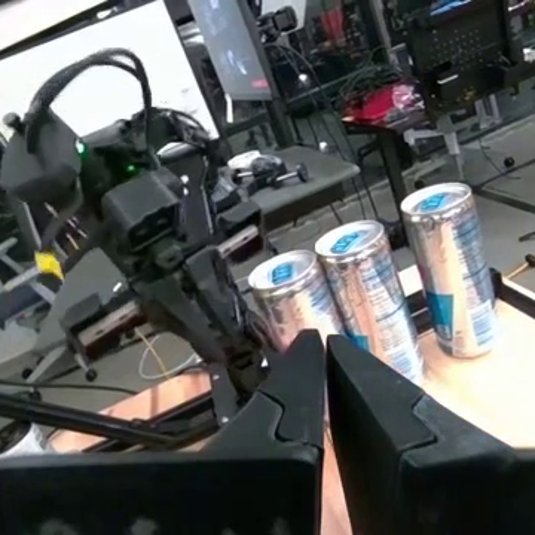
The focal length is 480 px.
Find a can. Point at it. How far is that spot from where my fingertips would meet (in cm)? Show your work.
Where the fingertips would meet: pixel (334, 350), depth ~ 10.9 cm
Can: pixel (439, 210), depth ~ 34.6 cm
Forward = object depth - fingertip depth = 34.6 - 10.9 = 23.7 cm
Right of the fingertips ~ 9.8 cm
Down from the fingertips ~ -6.0 cm
Total distance = sqrt(forward**2 + right**2 + down**2) = sqrt(23.7**2 + 9.8**2 + (-6.0)**2) = 26.3 cm
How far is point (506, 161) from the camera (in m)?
3.169
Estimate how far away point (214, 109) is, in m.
3.084
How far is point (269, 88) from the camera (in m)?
0.999
